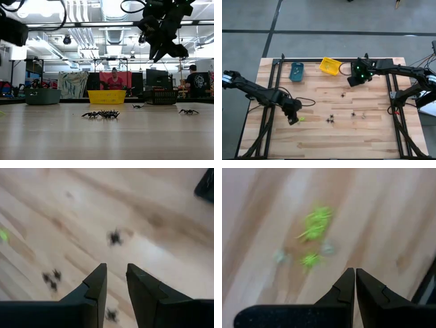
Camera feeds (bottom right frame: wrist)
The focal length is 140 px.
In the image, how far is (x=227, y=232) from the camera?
13.8cm

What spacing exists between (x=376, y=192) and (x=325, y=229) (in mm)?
83

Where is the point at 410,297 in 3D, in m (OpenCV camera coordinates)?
(0.168, 0.102, 0.280)

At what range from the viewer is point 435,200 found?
0.740 ft

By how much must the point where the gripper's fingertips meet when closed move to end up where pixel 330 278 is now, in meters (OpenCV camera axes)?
(-0.018, 0.021, 0.085)

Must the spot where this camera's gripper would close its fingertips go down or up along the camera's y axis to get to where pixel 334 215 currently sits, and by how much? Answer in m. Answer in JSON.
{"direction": "up", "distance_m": 0.058}

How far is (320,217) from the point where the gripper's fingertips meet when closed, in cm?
8.3

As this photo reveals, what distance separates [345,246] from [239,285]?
12.4 centimetres

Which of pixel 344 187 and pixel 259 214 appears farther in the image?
pixel 344 187

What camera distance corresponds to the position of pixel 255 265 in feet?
0.51

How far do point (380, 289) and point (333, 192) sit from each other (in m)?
0.13

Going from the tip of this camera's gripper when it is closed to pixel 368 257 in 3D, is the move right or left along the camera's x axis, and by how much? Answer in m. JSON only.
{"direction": "right", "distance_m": 0.039}

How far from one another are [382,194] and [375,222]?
0.04 m

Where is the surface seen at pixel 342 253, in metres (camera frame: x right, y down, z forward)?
(0.018, 0.008, 0.189)

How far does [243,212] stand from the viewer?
0.14 metres

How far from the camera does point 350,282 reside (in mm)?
79

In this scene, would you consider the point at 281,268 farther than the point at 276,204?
Yes

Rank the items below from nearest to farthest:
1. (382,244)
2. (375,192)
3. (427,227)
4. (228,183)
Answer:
(228,183)
(375,192)
(382,244)
(427,227)

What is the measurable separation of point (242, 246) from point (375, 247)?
0.16 metres

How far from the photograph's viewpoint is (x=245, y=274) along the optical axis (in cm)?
15.4

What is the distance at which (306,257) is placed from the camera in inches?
6.76

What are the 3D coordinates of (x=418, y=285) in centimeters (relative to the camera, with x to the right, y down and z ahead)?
(18.4, 7.8, 27.8)

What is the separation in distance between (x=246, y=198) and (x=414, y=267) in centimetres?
27.5

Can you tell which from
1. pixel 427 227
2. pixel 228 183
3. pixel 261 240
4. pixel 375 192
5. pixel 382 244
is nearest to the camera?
pixel 228 183

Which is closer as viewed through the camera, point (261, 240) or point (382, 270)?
point (261, 240)

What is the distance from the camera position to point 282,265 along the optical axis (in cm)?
16.5

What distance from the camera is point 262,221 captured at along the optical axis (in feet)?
0.47
